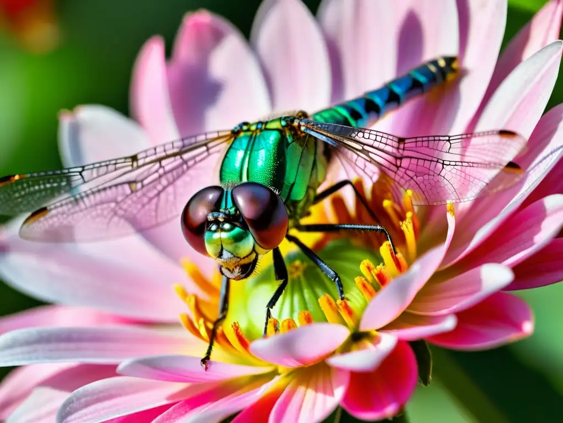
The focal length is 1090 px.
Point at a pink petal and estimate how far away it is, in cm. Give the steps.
Position in the image: (186, 369)
Edges: (118, 368), (269, 371)
Size in pixels = √((269 − 118)² + (371 − 368)²) = 151 px
Physical size ≈ 1.6 cm
Distance = focal length × physical size / size in pixels = 1090 × 1.6 / 151 = 11.5 cm
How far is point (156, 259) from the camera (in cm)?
15.3
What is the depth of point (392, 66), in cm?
14.6
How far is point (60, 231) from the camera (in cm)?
14.0
